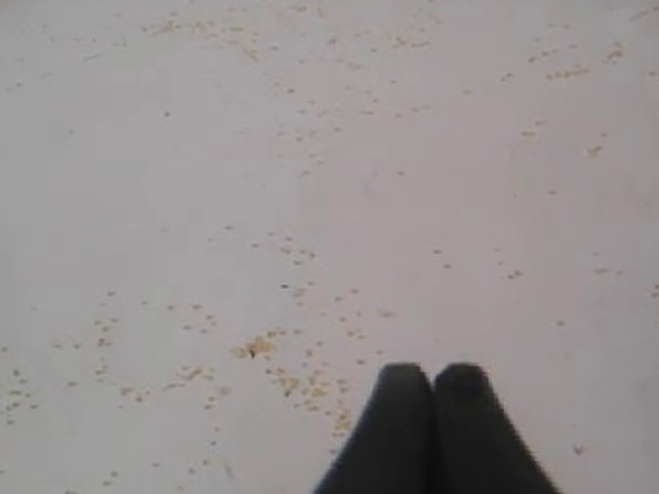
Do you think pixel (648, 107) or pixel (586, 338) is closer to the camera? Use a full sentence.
Of pixel (648, 107) and pixel (586, 338), the one in front from the camera's view is pixel (586, 338).
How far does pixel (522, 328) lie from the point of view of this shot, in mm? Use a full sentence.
Pixel (522, 328) has a depth from the camera of 286mm.
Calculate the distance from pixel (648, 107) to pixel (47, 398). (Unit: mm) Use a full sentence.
The 3D distance between pixel (648, 107) and pixel (47, 398) comes to 230mm.
